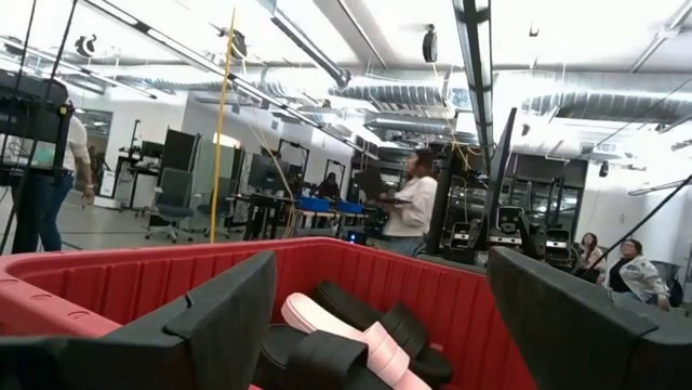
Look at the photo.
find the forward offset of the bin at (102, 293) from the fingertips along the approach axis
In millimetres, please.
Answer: 152mm
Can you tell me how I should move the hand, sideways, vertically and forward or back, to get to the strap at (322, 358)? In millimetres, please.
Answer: left 39mm, down 234mm and forward 198mm
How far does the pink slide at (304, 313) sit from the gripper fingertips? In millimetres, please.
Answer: 420mm
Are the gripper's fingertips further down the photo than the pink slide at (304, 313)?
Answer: no
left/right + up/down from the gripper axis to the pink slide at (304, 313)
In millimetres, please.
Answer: left 75mm and down 268mm
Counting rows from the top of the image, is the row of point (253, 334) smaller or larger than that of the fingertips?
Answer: larger
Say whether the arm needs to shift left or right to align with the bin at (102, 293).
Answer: left
